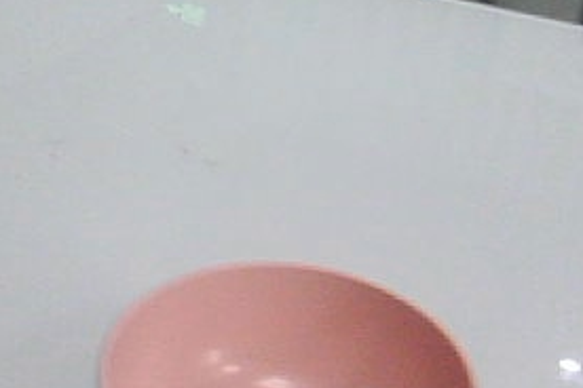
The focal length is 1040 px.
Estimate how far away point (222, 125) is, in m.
0.66
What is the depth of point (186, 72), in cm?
72.1
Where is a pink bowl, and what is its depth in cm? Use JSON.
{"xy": [292, 338], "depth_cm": 42.3}
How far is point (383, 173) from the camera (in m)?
0.62
